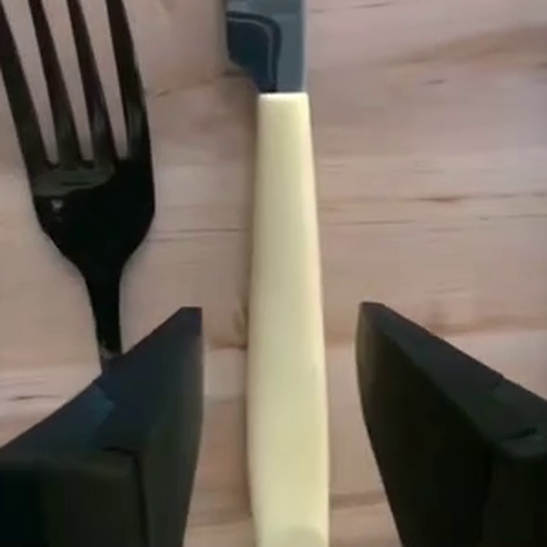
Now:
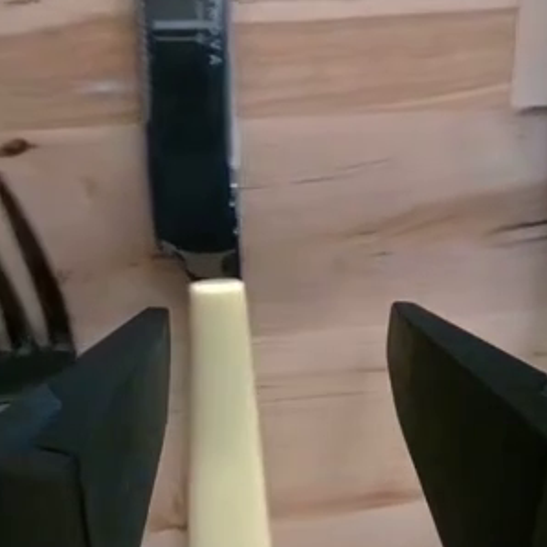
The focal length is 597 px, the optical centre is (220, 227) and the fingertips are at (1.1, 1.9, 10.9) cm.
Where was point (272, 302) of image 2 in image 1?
[333, 125]
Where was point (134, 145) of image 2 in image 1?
out of view
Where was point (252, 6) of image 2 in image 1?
out of view
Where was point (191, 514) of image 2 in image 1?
[252, 351]
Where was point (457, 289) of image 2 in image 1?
[508, 122]
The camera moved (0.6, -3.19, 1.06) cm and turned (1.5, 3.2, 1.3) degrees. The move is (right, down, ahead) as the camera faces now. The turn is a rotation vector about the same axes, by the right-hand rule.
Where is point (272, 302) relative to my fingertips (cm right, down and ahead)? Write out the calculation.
In image 1: (333, 125)
Lens distortion: small
Corrected for the turn = (333, 125) rotated by (-1.5, -3.2, -1.3) degrees = (296, 140)
Shift in y = 140 - 302 = -162 px
Pixels from centre = 140 - 227 = -87 px
Depth = (focal length * move down - pixels from centre * move ahead) / shift = (597 * (-3.19) - (-87) * 1.06) / (-162) = (-1904.43 - (-92.22)) / (-162) = -1812.21 / (-162) = 11.2 cm
Right of the camera = (x - centre x) * depth / focal length = (272 - 220) * 11.2 / 597 = 1.0 cm
Down from the camera = (y - centre y) * depth / focal length = (302 - 227) * 11.2 / 597 = 1.4 cm
Offset = (right, down, depth) - fingertips = (1.0, 1.4, 11.2) - (1.1, 1.9, 10.9) = (-0.1, -0.5, 0.3) cm
Would the fingertips close on that exact spot? yes
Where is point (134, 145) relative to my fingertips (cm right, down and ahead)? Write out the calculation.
In image 1: out of view, so can't triangulate
Estimated depth: about 10.1 cm
Right of the camera = (x - centre x) * depth / focal length = (134 - 220) * 10.1 / 597 = -1.5 cm
Down from the camera = (y - centre y) * depth / focal length = (145 - 227) * 10.1 / 597 = -1.4 cm
Offset = (right, down, depth) - fingertips = (-1.5, -1.4, 10.1) - (1.1, 1.9, 10.9) = (-2.6, -3.3, -0.8) cm
Would the fingertips close on that exact spot? no
